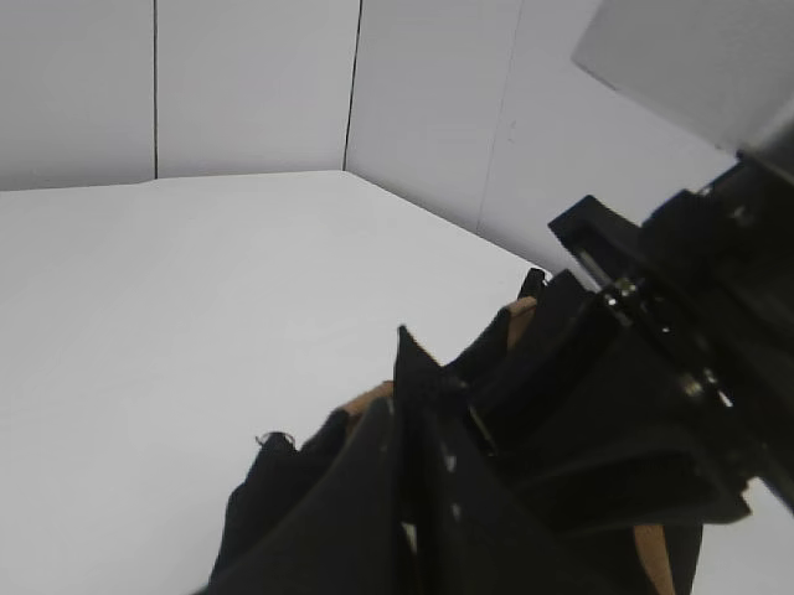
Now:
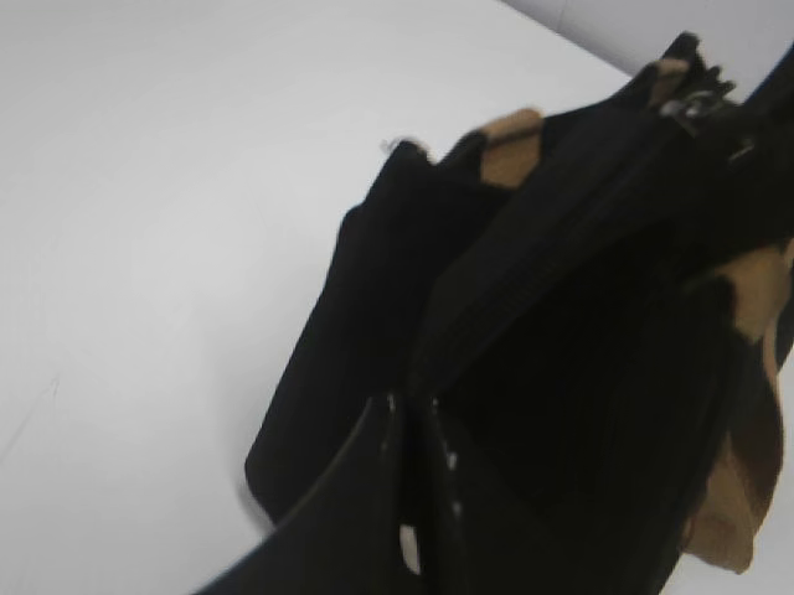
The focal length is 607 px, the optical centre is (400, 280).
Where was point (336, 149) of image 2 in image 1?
[248, 389]
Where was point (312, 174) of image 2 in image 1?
[223, 418]
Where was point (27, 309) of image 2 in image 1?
out of view
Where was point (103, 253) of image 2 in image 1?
[5, 535]
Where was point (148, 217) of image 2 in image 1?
[53, 488]
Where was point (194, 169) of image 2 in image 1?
[104, 429]
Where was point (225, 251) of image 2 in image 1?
[132, 514]
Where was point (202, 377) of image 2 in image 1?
out of view
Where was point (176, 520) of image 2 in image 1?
out of view
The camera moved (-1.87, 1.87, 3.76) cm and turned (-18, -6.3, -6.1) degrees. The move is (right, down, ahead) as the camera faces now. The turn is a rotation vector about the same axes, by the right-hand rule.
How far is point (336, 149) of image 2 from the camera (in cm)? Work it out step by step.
Same point in image 1: (248, 389)
Lens distortion: small
Corrected for the turn = (248, 389) rotated by (18, 6.3, 6.1) degrees = (318, 184)
Disparity in y = 184 - 149 = 35 px
Pixels from centre = 184 - 280 = -96 px
Depth = (focal length · move down - pixels from centre · move ahead) / disparity = (607 · 1.87 - (-96) · 3.76) / 35 = (1135.09 - (-360.96)) / 35 = 1496.05 / 35 = 42.7 cm
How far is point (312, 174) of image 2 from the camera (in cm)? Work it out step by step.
Same point in image 1: (223, 418)
Lens distortion: small
Corrected for the turn = (223, 418) rotated by (18, 6.3, 6.1) degrees = (293, 209)
Disparity in y = 209 - 174 = 35 px
Pixels from centre = 209 - 280 = -71 px
Depth = (focal length · move down - pixels from centre · move ahead) / disparity = (607 · 1.87 - (-71) · 3.76) / 35 = (1135.09 - (-266.96)) / 35 = 1402.05 / 35 = 40.1 cm
